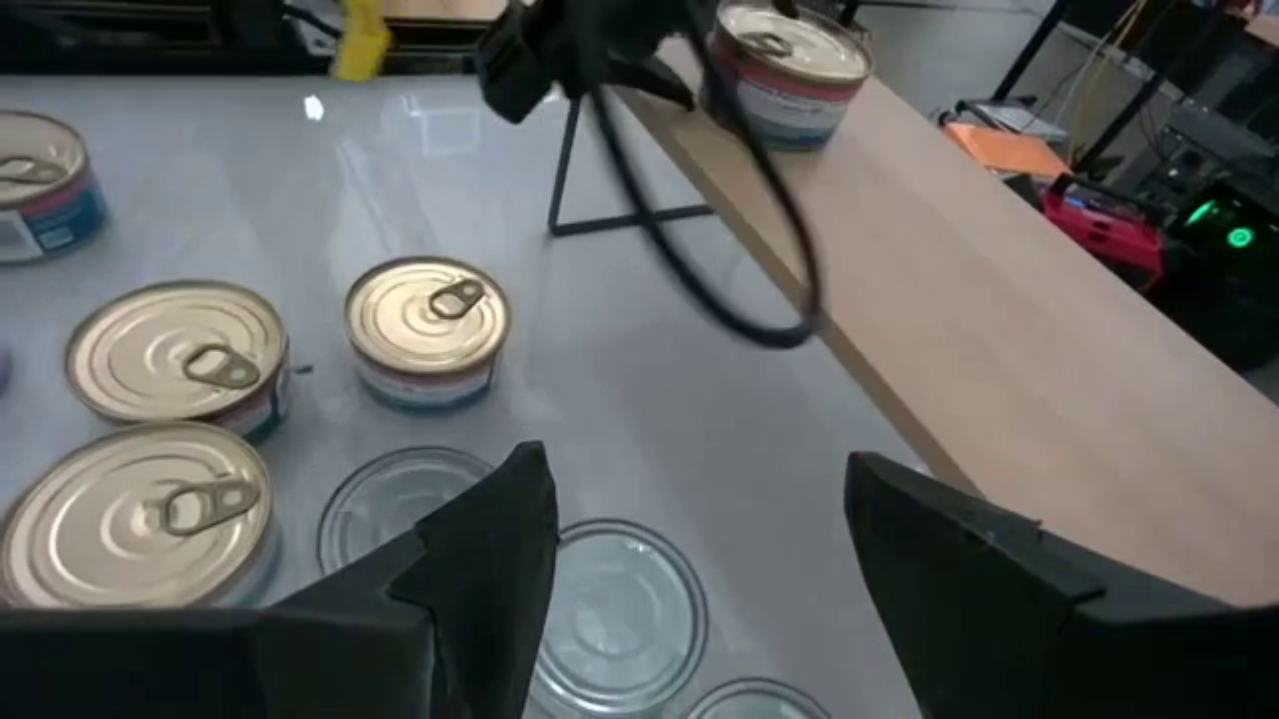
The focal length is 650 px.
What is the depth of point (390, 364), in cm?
32.5
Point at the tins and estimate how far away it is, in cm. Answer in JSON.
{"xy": [426, 328], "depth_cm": 34.5}
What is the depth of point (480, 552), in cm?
7.0
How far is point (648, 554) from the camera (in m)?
0.303
